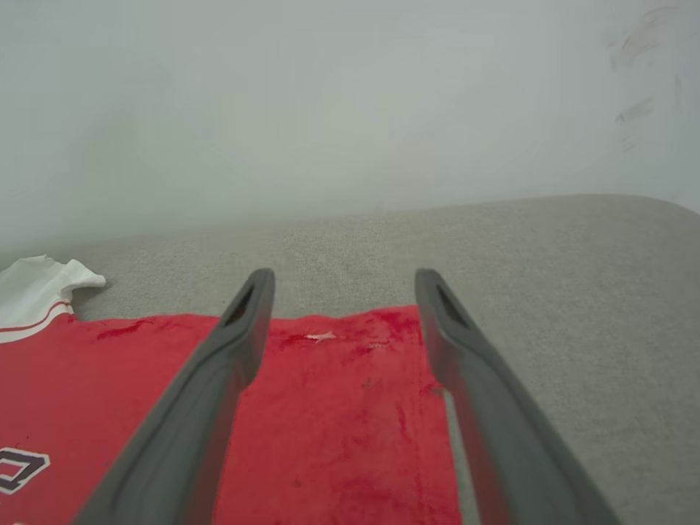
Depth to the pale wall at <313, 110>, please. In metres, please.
0.476 metres.
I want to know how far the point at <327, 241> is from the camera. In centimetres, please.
34.5 centimetres.
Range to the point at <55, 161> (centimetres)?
51.9 centimetres.
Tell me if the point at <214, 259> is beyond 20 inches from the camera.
No.
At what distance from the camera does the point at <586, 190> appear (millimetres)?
546 millimetres.
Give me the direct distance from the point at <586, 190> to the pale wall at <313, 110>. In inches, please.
16.8 inches.
